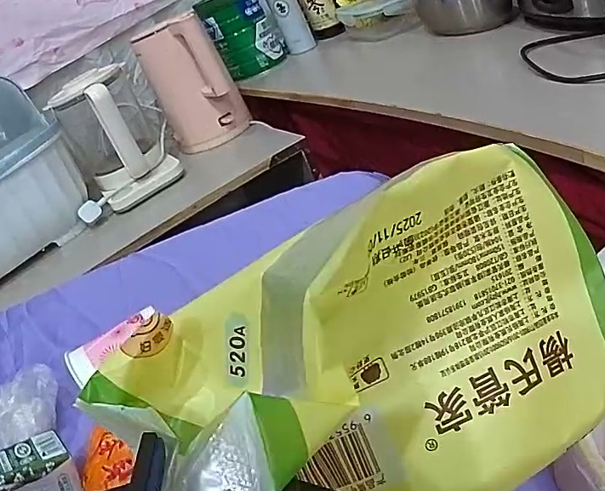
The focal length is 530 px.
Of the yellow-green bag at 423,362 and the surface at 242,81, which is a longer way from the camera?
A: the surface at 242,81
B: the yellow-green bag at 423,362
A: the surface at 242,81
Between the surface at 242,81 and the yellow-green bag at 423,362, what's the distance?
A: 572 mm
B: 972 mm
B: 972 mm
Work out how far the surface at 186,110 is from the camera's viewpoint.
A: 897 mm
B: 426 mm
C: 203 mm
A: 897 mm
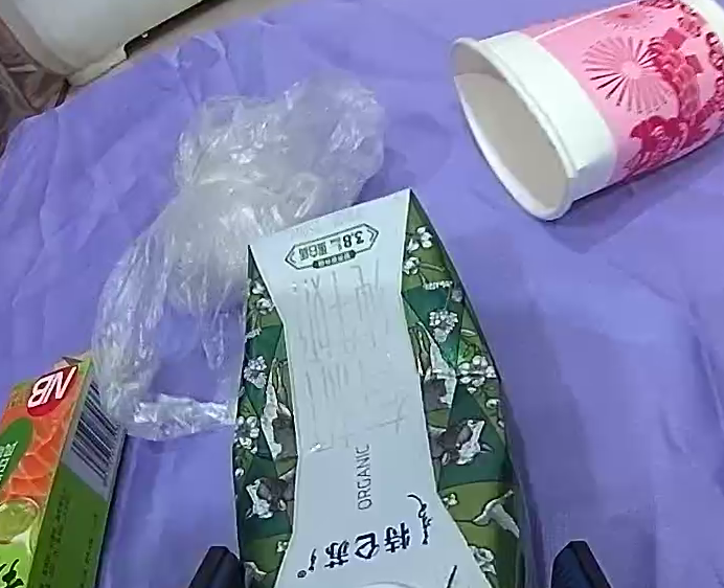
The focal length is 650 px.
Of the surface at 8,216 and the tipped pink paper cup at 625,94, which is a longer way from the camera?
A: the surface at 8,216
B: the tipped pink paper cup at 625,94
A: the surface at 8,216
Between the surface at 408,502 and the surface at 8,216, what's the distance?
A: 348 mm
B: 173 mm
A: 348 mm
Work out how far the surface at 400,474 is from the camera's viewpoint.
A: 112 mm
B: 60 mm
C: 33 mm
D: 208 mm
A: 112 mm
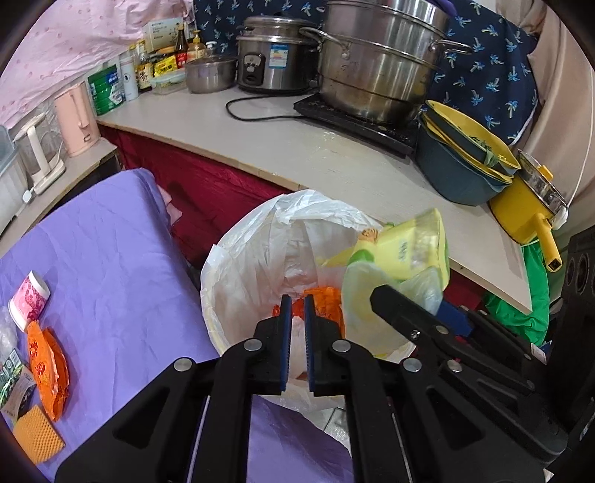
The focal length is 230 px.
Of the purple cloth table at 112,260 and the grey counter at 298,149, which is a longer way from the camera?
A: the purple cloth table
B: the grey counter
B: the grey counter
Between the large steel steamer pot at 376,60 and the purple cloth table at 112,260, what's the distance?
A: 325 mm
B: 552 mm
B: 552 mm
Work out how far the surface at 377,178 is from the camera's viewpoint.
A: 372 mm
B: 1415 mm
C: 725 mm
A: 372 mm
